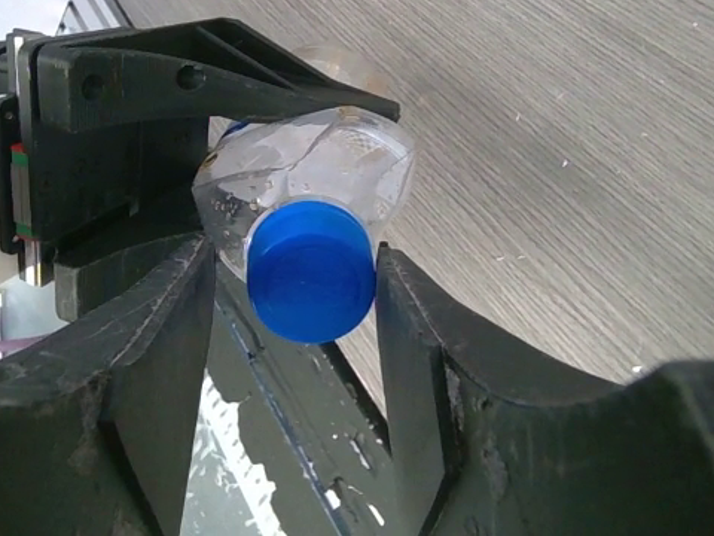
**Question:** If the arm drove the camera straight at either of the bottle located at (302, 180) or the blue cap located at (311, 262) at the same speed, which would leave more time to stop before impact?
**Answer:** the bottle

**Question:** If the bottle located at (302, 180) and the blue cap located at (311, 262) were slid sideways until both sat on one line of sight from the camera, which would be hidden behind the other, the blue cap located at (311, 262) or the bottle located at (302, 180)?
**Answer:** the bottle

